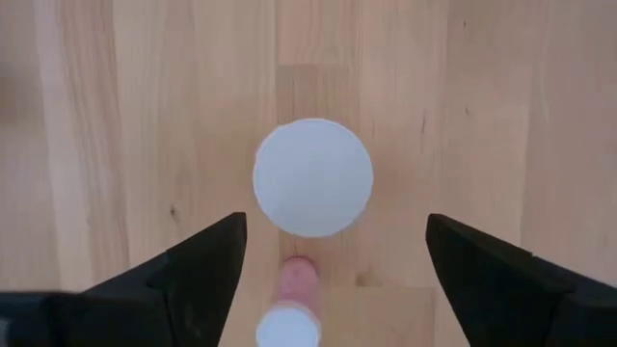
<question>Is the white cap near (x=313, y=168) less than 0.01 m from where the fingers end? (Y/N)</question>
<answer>N</answer>
